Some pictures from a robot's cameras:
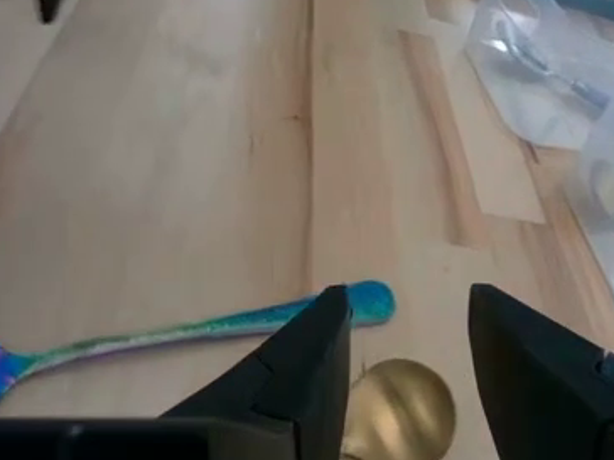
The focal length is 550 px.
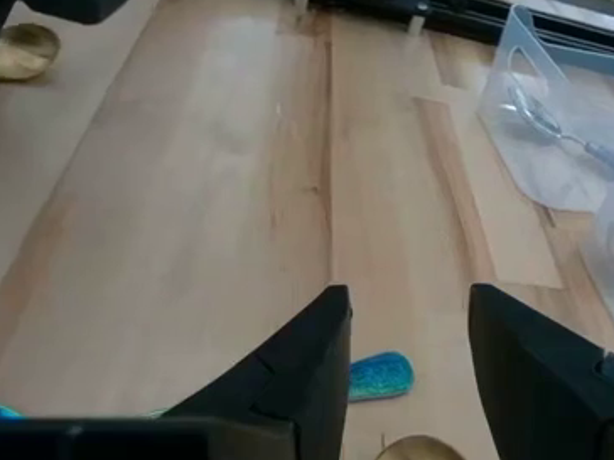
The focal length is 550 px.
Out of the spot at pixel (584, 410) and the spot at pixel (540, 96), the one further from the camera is the spot at pixel (540, 96).
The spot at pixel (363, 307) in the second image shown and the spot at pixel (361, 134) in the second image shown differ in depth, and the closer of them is the spot at pixel (363, 307) in the second image shown.
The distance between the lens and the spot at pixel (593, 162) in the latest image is 37 cm.
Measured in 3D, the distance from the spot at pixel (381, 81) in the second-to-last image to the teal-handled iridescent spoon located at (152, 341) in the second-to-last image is 22 cm.
